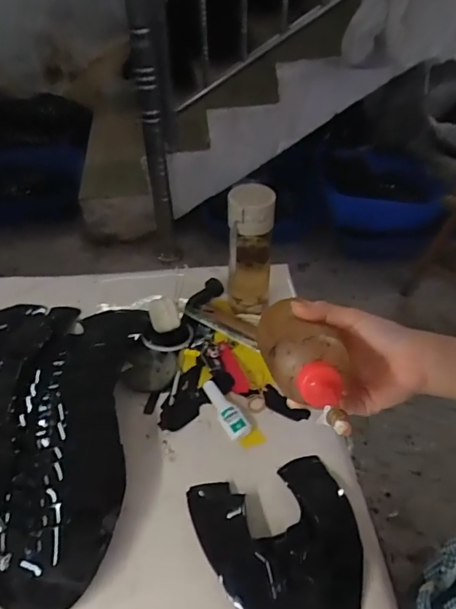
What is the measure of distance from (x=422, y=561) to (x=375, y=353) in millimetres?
995

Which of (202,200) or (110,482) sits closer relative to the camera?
(110,482)

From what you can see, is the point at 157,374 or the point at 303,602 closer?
the point at 303,602

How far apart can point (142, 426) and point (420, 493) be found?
923 millimetres

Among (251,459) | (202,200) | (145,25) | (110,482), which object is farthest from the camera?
(202,200)

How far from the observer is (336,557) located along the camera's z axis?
1.648ft

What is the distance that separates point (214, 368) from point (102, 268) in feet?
4.355

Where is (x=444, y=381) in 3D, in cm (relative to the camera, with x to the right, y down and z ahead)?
(16.5, 5.8, 36.2)

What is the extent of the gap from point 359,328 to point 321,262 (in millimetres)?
1508

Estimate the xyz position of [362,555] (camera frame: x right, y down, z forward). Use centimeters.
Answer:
(14.5, 27.2, 51.6)

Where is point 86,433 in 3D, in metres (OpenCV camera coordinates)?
(-0.166, 0.151, 0.556)

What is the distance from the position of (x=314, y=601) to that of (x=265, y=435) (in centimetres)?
20.0

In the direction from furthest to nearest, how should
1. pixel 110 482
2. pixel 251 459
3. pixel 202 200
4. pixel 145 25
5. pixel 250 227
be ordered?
pixel 202 200
pixel 145 25
pixel 250 227
pixel 251 459
pixel 110 482

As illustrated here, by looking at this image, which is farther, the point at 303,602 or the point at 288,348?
the point at 303,602

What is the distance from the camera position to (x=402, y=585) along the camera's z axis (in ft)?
3.550

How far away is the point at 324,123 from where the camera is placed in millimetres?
1702

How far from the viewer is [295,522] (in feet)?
1.721

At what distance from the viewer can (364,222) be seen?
1701mm

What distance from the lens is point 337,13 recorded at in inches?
61.30

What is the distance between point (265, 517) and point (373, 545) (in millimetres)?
122

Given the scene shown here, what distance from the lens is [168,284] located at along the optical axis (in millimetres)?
877

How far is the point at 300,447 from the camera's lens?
62.4 cm

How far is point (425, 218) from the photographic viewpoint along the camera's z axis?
1647 mm
